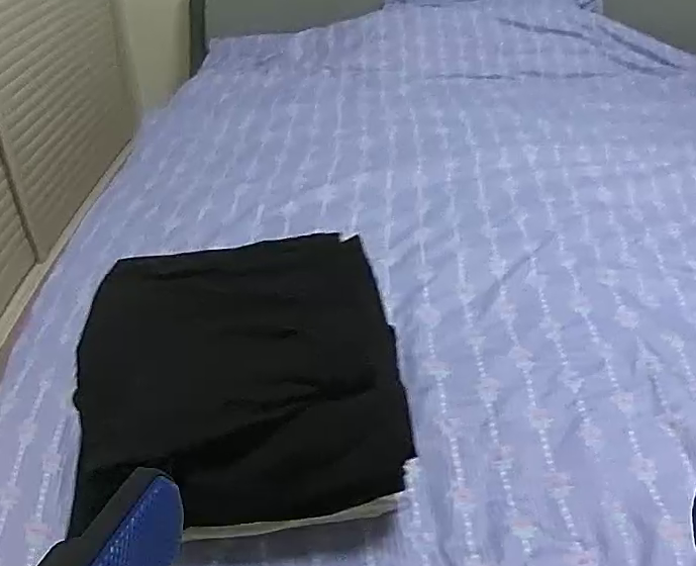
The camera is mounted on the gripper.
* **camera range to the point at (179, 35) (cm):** 223
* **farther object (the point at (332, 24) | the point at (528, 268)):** point at (332, 24)
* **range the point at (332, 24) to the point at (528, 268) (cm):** 114
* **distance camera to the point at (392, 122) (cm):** 124
